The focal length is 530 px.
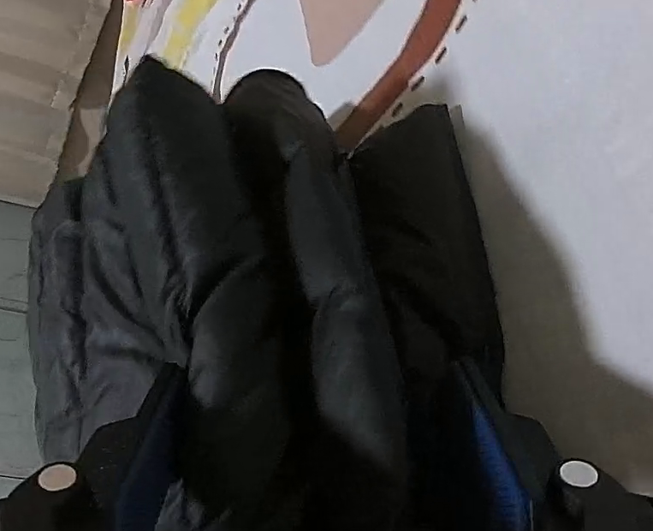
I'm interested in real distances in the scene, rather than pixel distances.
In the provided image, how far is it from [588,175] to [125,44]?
1.201 metres

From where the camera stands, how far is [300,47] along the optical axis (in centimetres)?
27.3

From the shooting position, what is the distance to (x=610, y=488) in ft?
0.231

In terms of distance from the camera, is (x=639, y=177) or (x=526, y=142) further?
(x=526, y=142)

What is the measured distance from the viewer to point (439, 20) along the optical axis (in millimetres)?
176

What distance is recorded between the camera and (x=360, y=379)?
0.343ft

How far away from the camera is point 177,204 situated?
0.409 feet

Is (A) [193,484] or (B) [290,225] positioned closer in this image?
(A) [193,484]

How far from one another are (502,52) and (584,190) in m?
0.056

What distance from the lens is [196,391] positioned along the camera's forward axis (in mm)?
107

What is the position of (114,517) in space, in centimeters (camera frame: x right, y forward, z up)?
(-3.2, 7.0, -3.9)

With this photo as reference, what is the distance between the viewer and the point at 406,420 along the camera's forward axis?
115 millimetres

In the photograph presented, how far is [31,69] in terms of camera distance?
1.523m

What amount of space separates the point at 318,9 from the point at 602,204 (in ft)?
0.668

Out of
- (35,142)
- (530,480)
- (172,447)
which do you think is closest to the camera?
(530,480)

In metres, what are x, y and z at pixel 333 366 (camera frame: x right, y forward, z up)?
(0.001, 0.108, -0.021)

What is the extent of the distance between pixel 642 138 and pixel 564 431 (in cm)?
7.2

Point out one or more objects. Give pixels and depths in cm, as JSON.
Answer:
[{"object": "jacket", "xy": [224, 265], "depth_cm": 11.8}]
